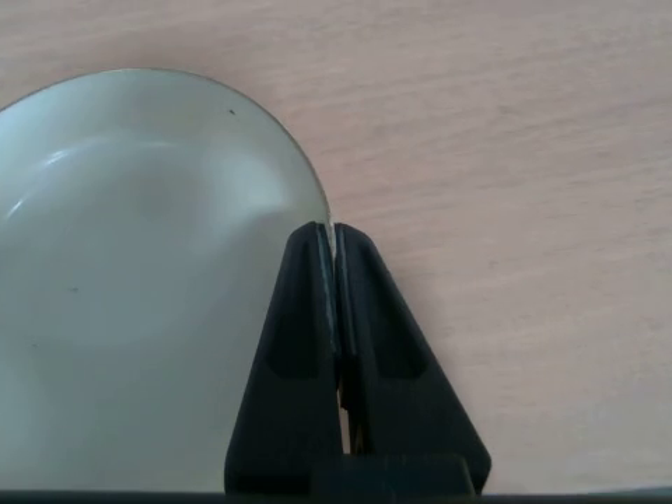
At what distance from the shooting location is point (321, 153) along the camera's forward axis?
0.147 m

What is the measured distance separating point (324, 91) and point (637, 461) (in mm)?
135

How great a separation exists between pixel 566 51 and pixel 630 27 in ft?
0.077

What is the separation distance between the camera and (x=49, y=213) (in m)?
0.147

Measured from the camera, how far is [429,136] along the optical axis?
0.149m

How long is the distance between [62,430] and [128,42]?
0.454 ft

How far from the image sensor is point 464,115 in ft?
0.496

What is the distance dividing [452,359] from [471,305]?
0.61 inches

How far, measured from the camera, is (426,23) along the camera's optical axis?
166 millimetres

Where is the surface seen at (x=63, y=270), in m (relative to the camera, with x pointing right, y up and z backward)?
(-0.090, -0.006, -0.144)

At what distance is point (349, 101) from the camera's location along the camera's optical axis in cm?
15.4

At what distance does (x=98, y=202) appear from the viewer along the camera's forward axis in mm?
148

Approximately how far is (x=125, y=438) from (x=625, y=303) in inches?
5.73

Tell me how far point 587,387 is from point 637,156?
0.072 meters

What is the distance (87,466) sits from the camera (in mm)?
129

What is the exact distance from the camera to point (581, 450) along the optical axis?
4.57 inches

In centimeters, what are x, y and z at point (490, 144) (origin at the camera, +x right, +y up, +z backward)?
(4.7, 3.3, -14.7)

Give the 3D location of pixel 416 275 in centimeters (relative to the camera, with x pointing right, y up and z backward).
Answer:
(2.2, -0.6, -13.2)
